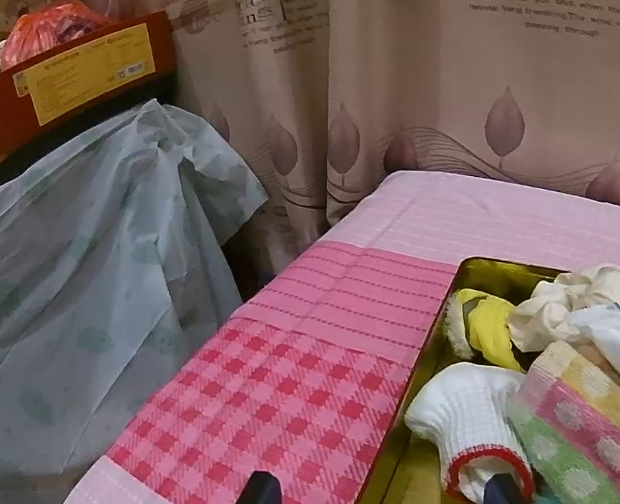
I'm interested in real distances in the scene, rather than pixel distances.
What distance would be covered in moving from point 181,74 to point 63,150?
0.897 ft

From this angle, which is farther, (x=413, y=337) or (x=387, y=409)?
(x=413, y=337)

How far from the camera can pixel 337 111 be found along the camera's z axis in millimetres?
529

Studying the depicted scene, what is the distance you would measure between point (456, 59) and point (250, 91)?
34.3 cm

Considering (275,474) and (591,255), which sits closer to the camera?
(275,474)

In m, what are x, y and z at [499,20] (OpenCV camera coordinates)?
(0.203, -0.290, 0.437)

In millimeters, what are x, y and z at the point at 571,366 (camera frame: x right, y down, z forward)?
(116, 46, 165)

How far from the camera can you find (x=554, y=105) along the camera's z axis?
1.486ft

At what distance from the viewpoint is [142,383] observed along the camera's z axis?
68.0cm

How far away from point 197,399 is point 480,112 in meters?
0.47

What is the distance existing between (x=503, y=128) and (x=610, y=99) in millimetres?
145

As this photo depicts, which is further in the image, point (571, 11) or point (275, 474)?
point (571, 11)

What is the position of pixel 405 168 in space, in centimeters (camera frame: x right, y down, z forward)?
(13.5, -12.6, 63.0)

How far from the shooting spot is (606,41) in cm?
37.2

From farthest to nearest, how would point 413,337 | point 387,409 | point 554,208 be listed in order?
point 554,208 > point 413,337 > point 387,409

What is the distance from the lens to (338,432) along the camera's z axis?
0.825 ft

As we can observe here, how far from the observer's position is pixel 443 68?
0.52 meters

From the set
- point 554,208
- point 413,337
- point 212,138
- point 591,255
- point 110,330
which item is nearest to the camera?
point 413,337

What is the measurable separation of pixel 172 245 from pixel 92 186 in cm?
17.4

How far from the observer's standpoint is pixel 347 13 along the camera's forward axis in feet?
1.50

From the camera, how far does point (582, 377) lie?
0.16m

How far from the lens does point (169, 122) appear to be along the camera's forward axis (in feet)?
2.47

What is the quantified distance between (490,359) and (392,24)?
17.65 inches
